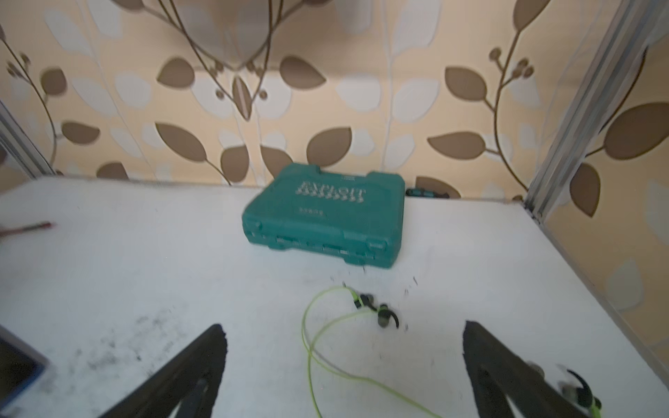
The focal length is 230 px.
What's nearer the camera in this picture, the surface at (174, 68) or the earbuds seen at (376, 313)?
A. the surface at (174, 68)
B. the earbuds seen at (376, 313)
B

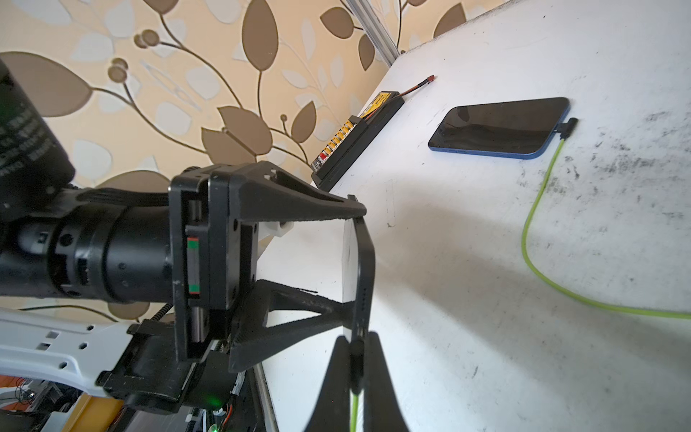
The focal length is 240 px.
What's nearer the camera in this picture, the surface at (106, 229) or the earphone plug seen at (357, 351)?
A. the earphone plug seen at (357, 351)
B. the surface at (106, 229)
A

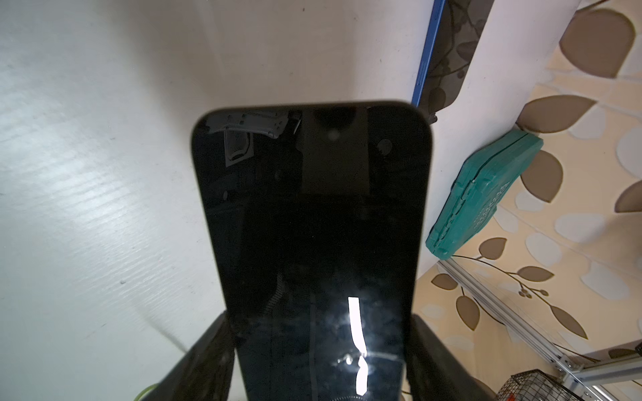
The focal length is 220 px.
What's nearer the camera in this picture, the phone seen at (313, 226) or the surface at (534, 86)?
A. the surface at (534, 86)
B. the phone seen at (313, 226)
B

